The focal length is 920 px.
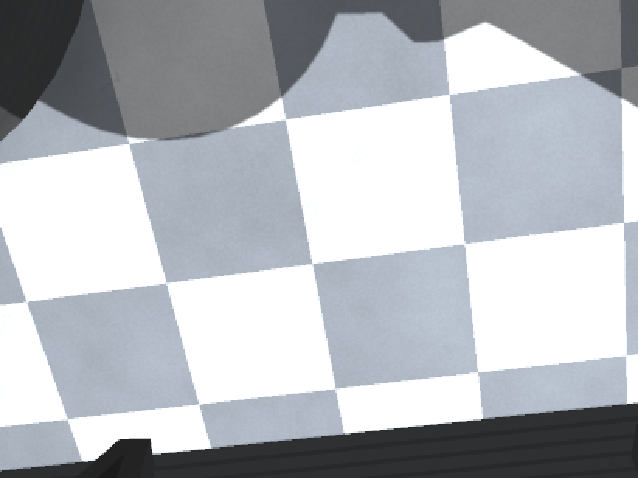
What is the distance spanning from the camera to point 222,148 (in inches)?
10.33

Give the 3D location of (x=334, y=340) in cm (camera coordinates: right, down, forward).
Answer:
(0.5, 3.2, 28.8)

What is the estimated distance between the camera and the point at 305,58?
251 mm

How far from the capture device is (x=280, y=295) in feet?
0.93

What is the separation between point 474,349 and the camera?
288 millimetres

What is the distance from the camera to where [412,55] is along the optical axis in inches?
9.82

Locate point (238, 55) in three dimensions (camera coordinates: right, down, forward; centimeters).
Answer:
(-2.2, -5.0, 25.1)

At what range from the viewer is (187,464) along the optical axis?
4.000ft

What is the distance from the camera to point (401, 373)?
29.2 cm

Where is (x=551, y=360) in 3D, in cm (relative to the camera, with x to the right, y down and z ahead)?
(7.3, 3.8, 28.8)

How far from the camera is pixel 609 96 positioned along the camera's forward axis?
25.3 cm

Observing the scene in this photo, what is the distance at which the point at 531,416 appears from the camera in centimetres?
116.7
